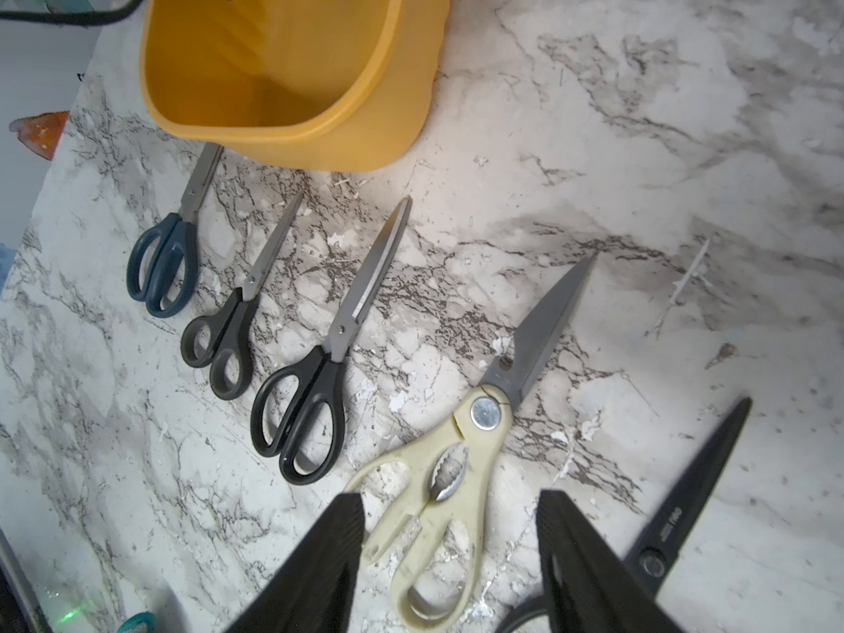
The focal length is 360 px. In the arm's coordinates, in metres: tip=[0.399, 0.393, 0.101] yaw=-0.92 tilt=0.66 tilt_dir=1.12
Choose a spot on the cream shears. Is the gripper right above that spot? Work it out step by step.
Cream shears: pixel (484, 413)
Spot straight below the gripper: (492, 450)
Error right in the picture ≈ -0.004 m
Error up in the picture ≈ 0.017 m
Picture right, in the arm's axes = (cos(yaw), sin(yaw)) = (cos(-0.92), sin(-0.92)) = (0.606, -0.796)
Picture up, in the arm's axes = (-sin(yaw), cos(yaw)) = (0.796, 0.606)
Move = error right · picture right + error up · picture up = -0.004 · (0.606, -0.796) + 0.017 · (0.796, 0.606) = (0.011, 0.013) m
Target = tip + move = (0.399, 0.393) + (0.011, 0.013) = (0.410, 0.406) m
Distance to move = √(0.011² + 0.013²) = 0.017 m
Lined up (within 0.02 m)? 0.017 < 0.02, so yes
